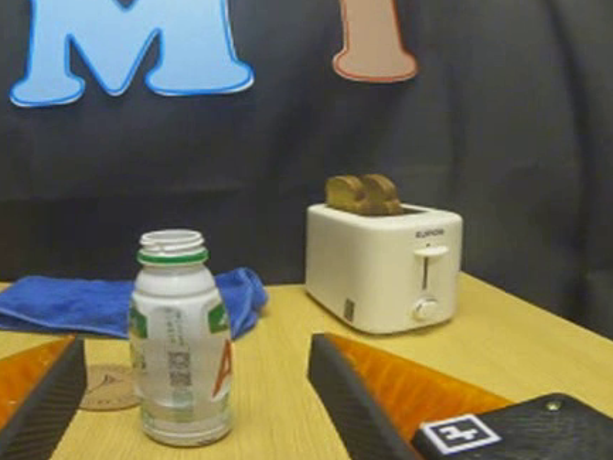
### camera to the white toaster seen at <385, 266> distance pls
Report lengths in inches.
Around 18.1in.

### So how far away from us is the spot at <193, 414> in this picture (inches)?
Around 9.9in.

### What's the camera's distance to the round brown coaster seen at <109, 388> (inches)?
Around 13.0in.

